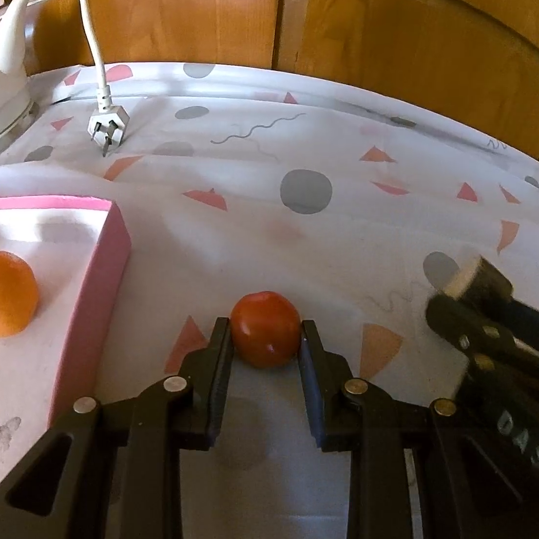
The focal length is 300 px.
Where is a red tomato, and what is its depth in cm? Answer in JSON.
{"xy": [265, 335], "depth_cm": 10.7}
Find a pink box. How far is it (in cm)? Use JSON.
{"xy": [91, 299], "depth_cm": 9.8}
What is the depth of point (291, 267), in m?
0.149
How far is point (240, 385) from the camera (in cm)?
11.1
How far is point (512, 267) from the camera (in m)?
0.169
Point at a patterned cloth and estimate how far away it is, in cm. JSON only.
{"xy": [315, 226], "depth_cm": 16.8}
